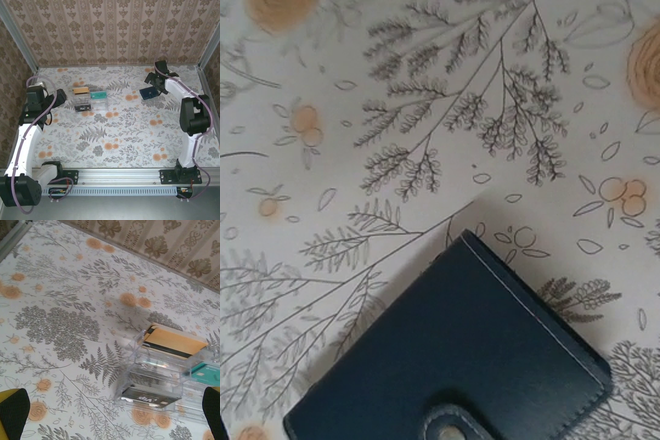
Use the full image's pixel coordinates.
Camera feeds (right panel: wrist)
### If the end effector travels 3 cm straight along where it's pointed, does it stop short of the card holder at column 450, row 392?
Yes

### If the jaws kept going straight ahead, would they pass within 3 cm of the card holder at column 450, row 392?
No

